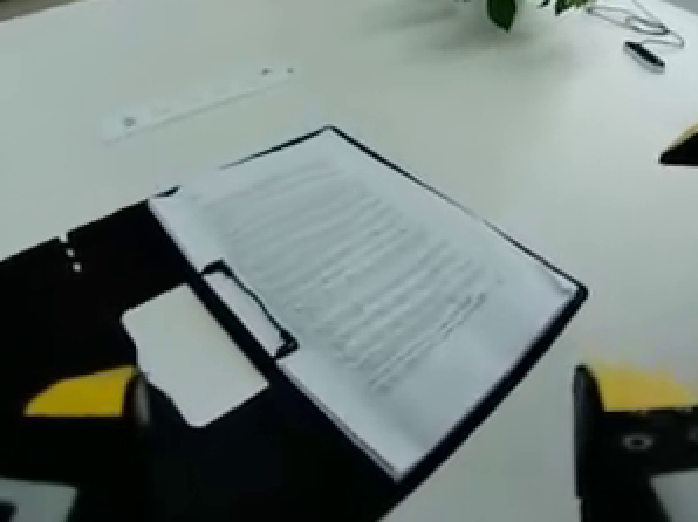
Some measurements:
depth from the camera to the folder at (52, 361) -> 29.1 cm
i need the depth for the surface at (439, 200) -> 43.4 cm
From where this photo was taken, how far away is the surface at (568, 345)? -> 33.9 cm
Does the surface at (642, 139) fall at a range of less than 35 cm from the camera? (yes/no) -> No
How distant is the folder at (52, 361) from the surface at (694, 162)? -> 44.5 cm
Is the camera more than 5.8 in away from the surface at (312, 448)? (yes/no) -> Yes
